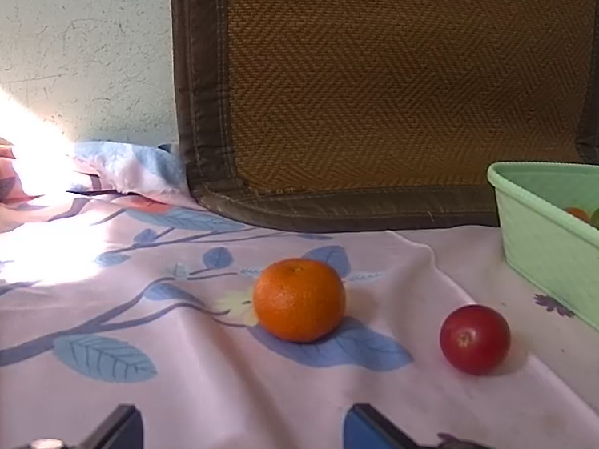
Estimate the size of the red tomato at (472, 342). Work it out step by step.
Actual span ≈ 2.8 cm
Opposite edges: (459, 371), (490, 308)
Span in pixels = √((490 - 459)² + (371 - 308)²) = 70 px
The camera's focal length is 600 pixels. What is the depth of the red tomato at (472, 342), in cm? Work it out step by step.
Depth = focal length · actual span / span in pixels = 600 · 2.8 / 70 = 24.0 cm
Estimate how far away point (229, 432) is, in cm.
19.0
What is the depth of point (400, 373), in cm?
23.0
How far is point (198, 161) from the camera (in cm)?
40.4
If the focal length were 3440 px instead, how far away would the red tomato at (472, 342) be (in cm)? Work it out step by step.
Depth = focal length · actual span / span in pixels = 3440 · 2.8 / 70 = 137.6 cm
